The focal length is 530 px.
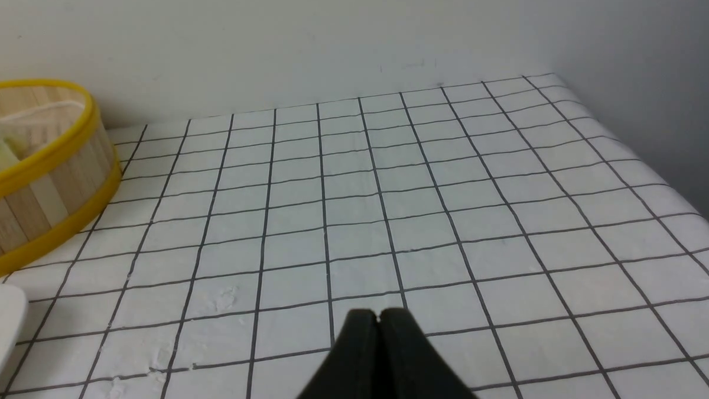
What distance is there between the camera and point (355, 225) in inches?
15.89

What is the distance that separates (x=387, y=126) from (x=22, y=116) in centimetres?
35.1

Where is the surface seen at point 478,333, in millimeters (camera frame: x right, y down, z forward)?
(71, 76, 302)

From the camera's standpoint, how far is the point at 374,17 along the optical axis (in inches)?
21.50

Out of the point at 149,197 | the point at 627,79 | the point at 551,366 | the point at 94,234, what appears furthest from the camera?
the point at 627,79

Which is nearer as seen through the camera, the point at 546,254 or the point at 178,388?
the point at 178,388

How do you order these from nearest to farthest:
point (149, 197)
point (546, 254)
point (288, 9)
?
1. point (546, 254)
2. point (149, 197)
3. point (288, 9)

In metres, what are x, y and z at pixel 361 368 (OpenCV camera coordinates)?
(0.001, 0.028, 0.088)

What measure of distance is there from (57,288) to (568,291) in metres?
0.344

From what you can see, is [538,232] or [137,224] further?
[137,224]

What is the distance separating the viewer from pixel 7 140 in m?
0.473

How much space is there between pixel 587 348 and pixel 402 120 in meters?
0.314

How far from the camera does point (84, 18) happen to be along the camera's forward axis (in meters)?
0.521

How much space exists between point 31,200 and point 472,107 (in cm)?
39.5

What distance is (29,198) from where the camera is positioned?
0.378 meters

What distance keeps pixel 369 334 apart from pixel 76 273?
35.9 centimetres

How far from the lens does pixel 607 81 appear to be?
0.610 metres

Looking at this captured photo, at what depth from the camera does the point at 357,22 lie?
21.55 inches

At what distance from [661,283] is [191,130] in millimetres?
469

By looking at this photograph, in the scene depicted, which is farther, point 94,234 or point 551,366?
point 94,234

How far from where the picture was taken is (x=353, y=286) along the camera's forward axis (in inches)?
13.69

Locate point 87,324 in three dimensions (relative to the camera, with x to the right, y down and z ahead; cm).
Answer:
(-17.2, 8.1, 34.8)

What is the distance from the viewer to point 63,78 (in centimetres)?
55.8
